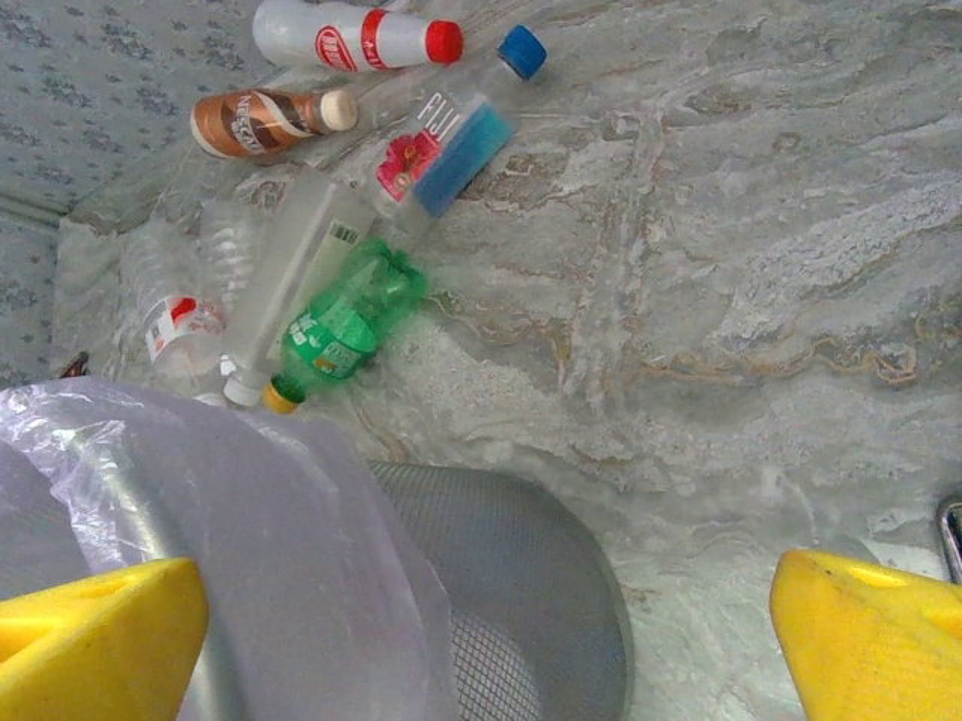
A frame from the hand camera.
With respect to the picture, does the green bottle @ x=349, y=319 head down or up to reach the blue-capped bottle @ x=451, y=128?
Up.
Along the horizontal axis, does the green bottle @ x=349, y=319 sit right of the gripper? Yes or no?
No.
If the gripper were moved 50 cm forward, would its fingertips stop short of the blue-capped bottle @ x=451, y=128? Yes or no?
No.
What sideways direction in this view does the blue-capped bottle @ x=451, y=128 need to be moved for it to be in line with the gripper?
Right.
